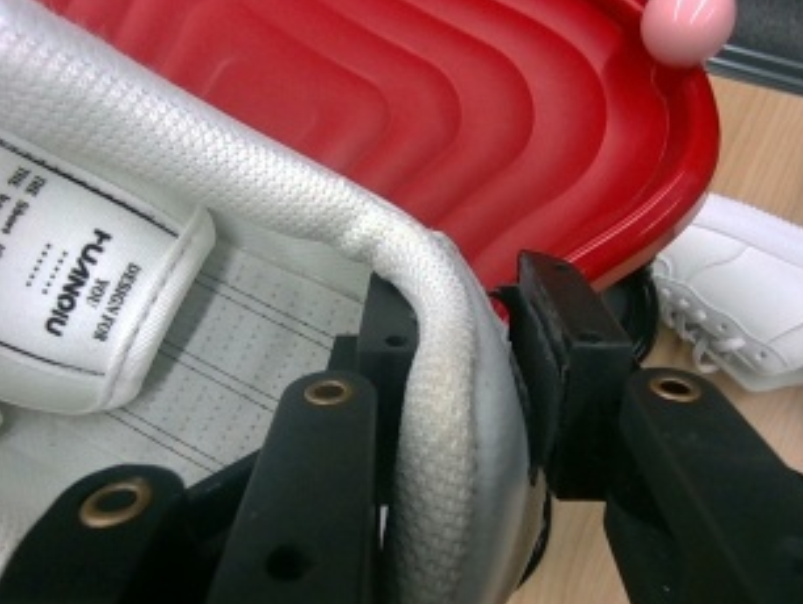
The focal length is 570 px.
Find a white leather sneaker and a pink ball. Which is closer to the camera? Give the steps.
White leather sneaker: pixel (799, 308), depth ≈ 38.8 cm
Pink ball: pixel (686, 27), depth ≈ 19.4 cm
Depths: 19.4 < 38.8
Closer to the camera: pink ball
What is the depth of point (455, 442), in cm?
7.8
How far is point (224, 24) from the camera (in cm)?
22.0
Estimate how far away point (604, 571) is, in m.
0.450
